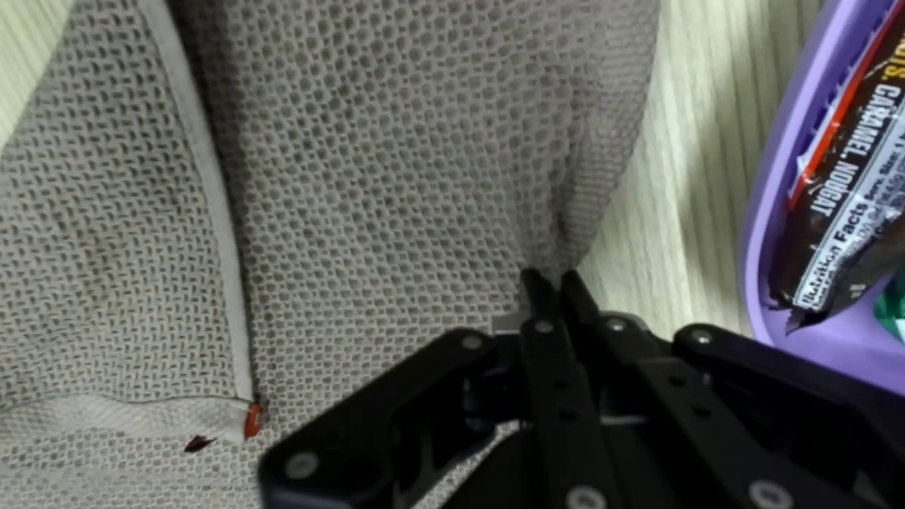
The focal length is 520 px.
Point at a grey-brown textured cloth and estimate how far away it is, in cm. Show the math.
Pixel: (416, 143)
Opposite edges: (14, 253), (583, 253)
Apparent span = 583 - 14 = 569 px
Actual span: about 19.8 cm
Distance from the camera = focal length * actual span / apparent span = 520 * 19.8 / 569 = 18.1 cm
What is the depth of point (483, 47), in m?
0.155
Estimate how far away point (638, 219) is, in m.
0.180
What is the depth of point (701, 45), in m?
0.159
